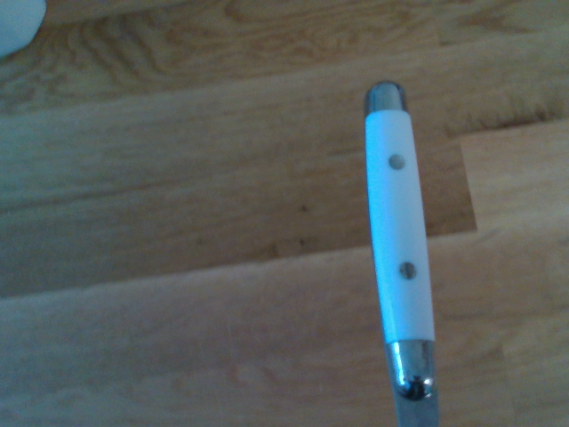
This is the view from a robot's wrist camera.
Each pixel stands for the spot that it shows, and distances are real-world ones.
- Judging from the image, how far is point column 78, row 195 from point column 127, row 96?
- 2.2 inches
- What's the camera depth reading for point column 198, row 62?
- 11.1 inches
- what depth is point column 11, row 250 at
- 10.8 inches
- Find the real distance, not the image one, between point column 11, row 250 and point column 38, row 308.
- 1.3 inches
